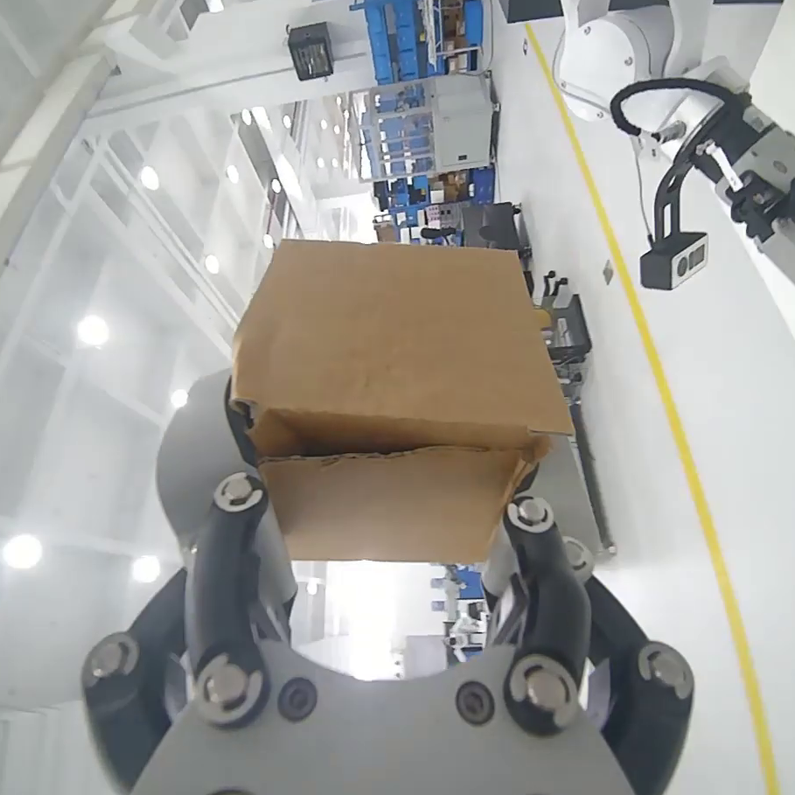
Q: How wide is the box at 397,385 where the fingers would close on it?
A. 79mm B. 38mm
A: A
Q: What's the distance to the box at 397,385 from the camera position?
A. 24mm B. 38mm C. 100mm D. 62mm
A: C
